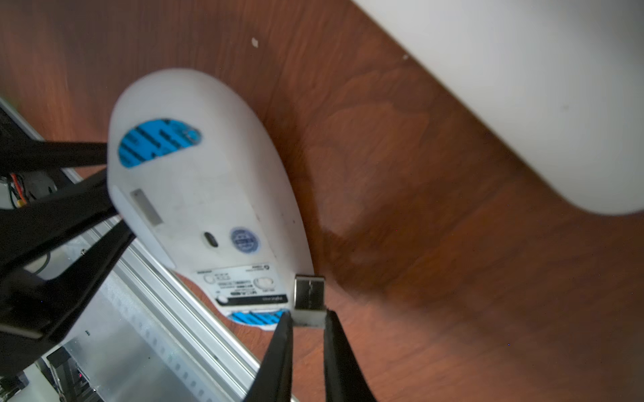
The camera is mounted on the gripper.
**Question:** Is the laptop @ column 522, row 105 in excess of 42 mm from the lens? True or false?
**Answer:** True.

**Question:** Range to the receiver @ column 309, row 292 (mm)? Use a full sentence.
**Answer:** The picture puts the receiver @ column 309, row 292 at a depth of 87 mm.

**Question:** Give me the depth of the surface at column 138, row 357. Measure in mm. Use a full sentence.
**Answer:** Relative to the camera, the surface at column 138, row 357 sits at a depth of 273 mm.

